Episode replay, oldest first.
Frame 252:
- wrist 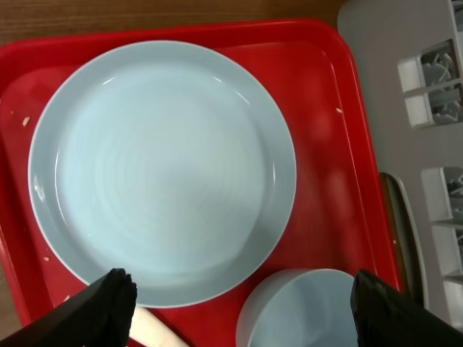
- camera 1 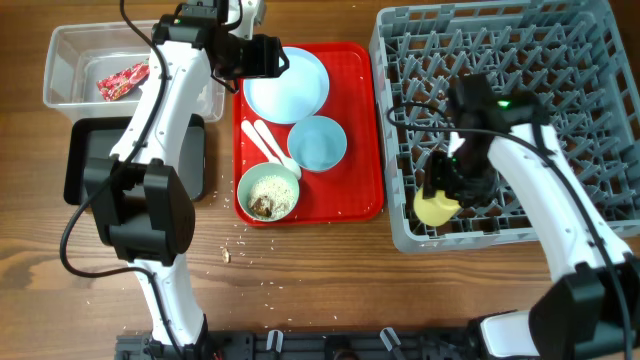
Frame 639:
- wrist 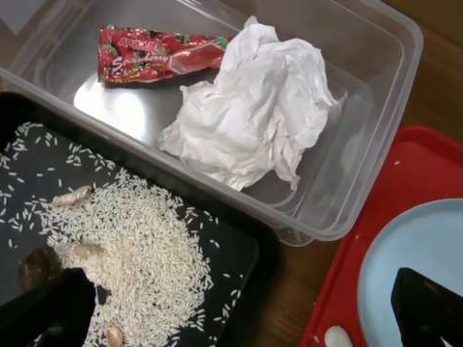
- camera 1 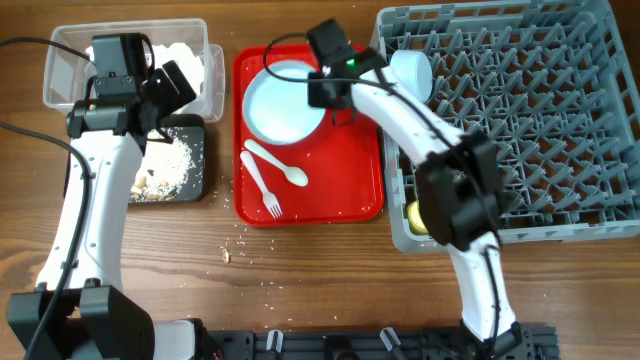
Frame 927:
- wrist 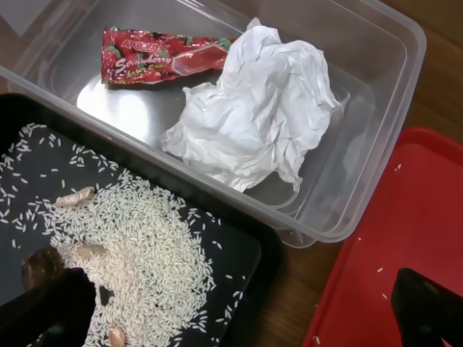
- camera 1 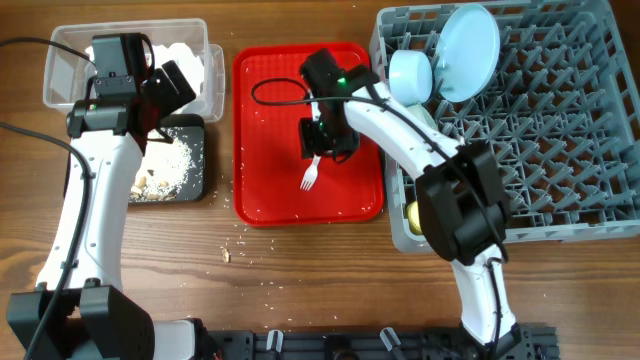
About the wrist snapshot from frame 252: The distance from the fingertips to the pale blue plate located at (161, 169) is 6.0 in.
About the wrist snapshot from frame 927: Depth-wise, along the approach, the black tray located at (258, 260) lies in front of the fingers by 6.0 in.
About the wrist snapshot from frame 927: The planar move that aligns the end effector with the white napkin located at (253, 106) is 0.3 in to the right and 0.3 in up.
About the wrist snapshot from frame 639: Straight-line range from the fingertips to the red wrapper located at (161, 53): 10.6 in.
